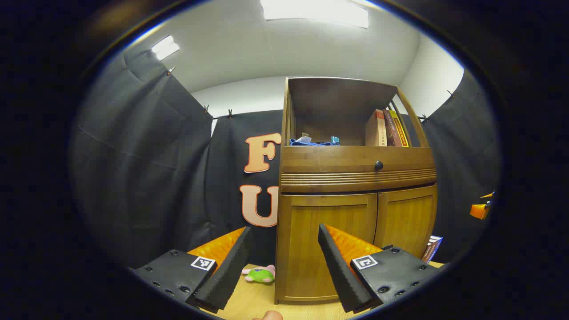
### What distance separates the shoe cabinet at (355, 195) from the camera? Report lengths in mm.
~348 mm.

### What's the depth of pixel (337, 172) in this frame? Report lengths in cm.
~37.3 cm.

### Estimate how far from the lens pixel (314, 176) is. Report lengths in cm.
~38.2 cm.

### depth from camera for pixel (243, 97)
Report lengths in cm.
~172.0 cm.

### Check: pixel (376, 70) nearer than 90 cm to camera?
Nope.

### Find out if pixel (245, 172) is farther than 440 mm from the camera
Yep.

